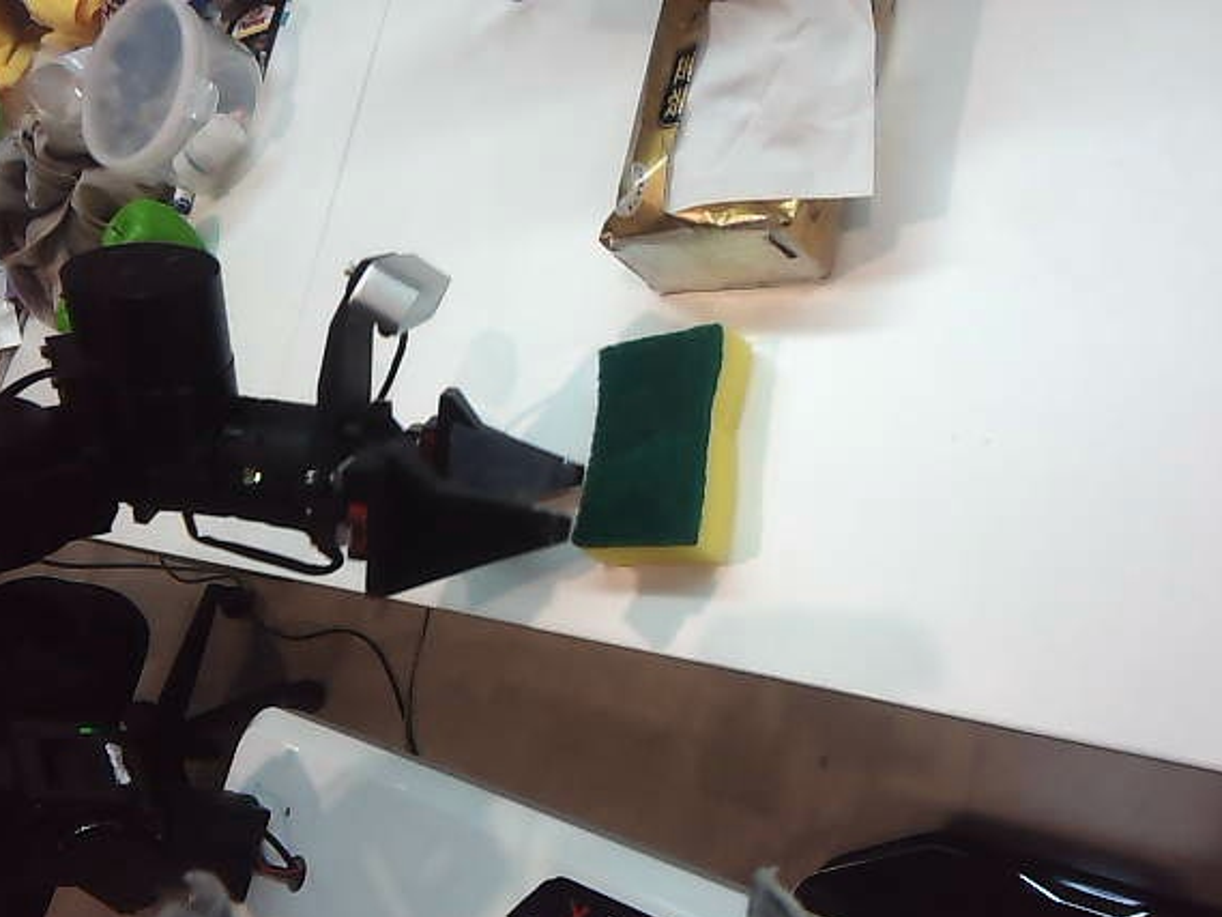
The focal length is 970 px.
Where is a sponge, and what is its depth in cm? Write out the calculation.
Location: (656, 503)
Opposite edges: (649, 561), (673, 334)
Apparent size = √((673 - 649)² + (561 - 334)²) = 228 px
Real size ≈ 10.4 cm
Depth = focal length × real size / apparent size = 970 × 10.4 / 228 = 44.2 cm
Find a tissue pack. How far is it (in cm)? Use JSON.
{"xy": [724, 245], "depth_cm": 42.7}
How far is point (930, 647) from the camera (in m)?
0.36
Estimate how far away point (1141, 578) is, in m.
0.32
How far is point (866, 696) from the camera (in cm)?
37.4
